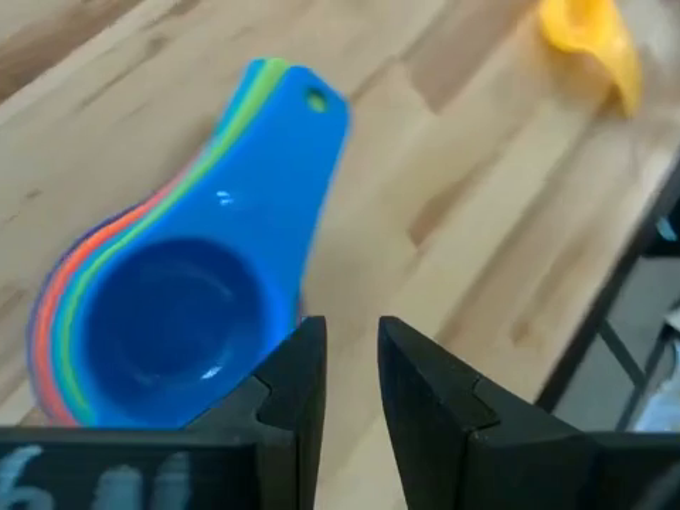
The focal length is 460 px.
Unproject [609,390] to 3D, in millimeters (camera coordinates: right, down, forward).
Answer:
(1076, 541, 1874)

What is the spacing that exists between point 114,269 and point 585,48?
12.54 inches

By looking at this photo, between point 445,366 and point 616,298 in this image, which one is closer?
point 445,366

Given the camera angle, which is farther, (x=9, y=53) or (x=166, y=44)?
(x=166, y=44)

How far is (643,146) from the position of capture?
37.6 cm

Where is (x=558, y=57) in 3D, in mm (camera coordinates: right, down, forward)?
(150, -136, 323)

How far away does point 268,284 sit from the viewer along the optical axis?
14.4 cm

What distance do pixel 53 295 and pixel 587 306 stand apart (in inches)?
13.25

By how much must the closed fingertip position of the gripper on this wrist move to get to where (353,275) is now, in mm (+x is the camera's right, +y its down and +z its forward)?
(2, -9, 131)

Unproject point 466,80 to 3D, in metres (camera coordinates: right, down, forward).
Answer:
(0.076, -0.105, 0.280)

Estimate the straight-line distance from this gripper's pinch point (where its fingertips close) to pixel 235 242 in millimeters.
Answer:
52

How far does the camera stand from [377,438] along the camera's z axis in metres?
0.248

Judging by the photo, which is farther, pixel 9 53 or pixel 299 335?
pixel 9 53

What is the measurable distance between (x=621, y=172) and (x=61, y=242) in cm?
37.7

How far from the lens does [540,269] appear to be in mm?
313

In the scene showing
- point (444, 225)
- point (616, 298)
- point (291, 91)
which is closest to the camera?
point (291, 91)

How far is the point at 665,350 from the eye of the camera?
2.081 metres

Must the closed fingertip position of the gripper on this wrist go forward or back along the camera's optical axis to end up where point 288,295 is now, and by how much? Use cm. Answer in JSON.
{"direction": "forward", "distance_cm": 3.8}

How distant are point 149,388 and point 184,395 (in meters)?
0.011

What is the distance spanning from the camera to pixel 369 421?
0.246 meters

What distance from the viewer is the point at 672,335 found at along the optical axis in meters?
2.108

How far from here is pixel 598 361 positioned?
1.830 meters

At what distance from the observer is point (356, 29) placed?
24.2 cm

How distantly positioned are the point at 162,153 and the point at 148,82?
0.099 ft

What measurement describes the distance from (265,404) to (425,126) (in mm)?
229

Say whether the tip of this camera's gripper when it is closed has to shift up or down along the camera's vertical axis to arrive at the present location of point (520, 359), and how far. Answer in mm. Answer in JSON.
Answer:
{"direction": "down", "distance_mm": 48}

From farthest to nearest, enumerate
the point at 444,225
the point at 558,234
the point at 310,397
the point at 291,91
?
the point at 558,234
the point at 444,225
the point at 291,91
the point at 310,397
